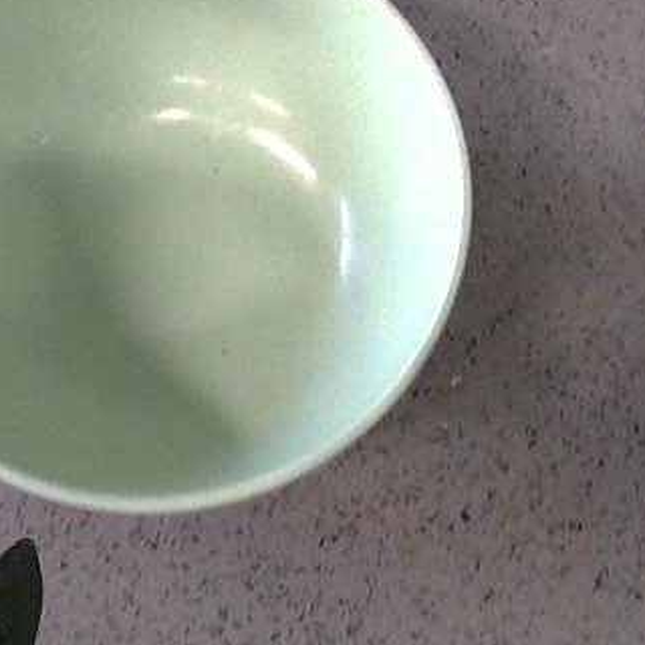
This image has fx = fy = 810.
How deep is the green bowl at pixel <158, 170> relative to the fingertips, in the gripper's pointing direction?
0.151 meters
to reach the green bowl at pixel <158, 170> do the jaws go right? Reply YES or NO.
NO
